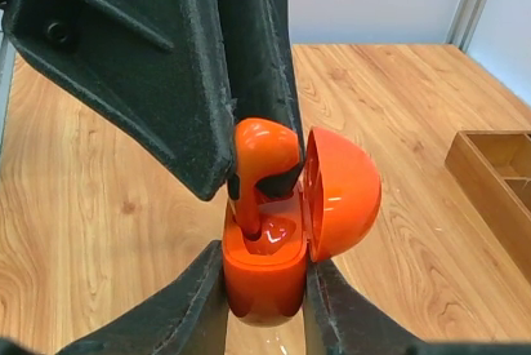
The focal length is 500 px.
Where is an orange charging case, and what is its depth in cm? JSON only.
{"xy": [328, 214], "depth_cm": 11.2}
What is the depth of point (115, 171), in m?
0.502
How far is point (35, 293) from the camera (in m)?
0.380
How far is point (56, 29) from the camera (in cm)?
13.8
